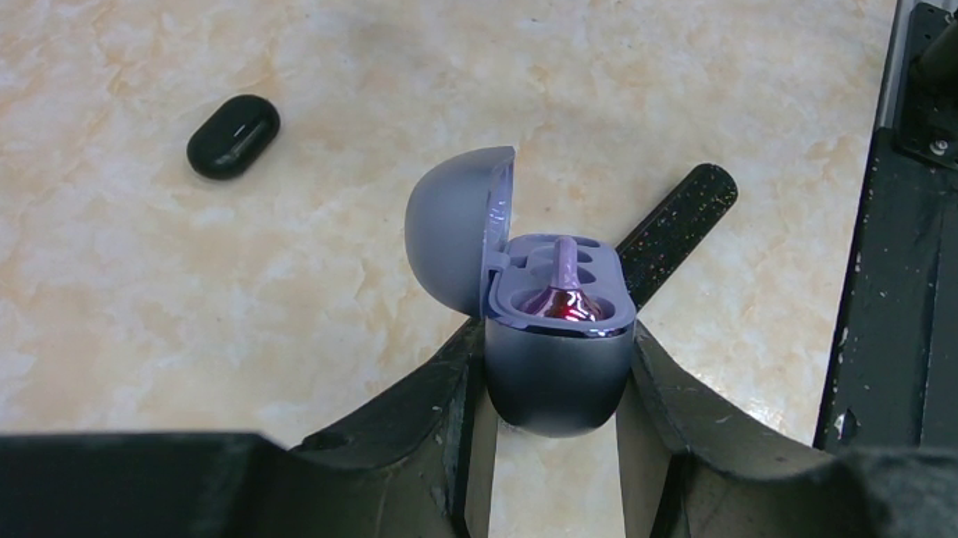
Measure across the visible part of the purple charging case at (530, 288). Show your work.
Physical span: about 5.4 cm
Opposite edges: (452, 159), (608, 416)
Apparent span = sqrt((608 - 452)^2 + (416 - 159)^2) = 301 px
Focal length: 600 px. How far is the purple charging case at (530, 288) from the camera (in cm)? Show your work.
Distance = focal length * physical span / apparent span = 600 * 5.4 / 301 = 10.8 cm
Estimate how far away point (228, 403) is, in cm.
33.9
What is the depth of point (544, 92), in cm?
47.4
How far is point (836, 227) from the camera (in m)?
0.465
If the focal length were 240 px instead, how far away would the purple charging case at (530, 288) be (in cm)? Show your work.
Distance = focal length * physical span / apparent span = 240 * 5.4 / 301 = 4.3 cm
